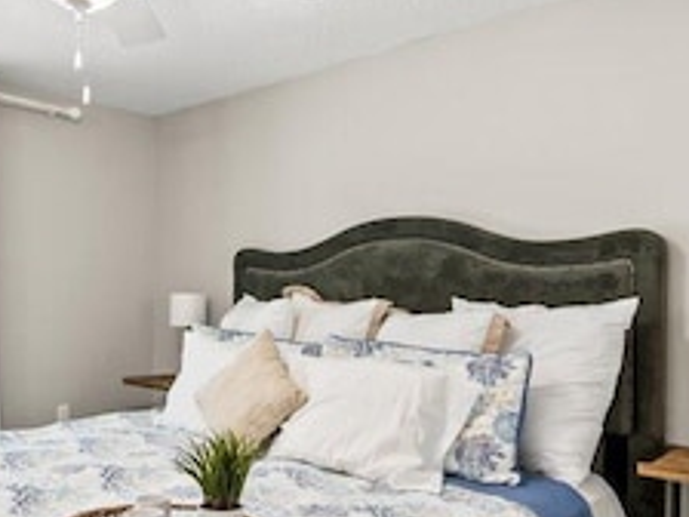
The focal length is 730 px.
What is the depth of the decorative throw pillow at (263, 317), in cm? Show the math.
Endpoints: (220, 320), (295, 331)
True span ≈ 34.7 cm
Apparent span = √((295 − 220)² + (331 − 320)²) = 76 px
Distance = focal length × true span / apparent span = 730 × 34.7 / 76 = 333.3 cm
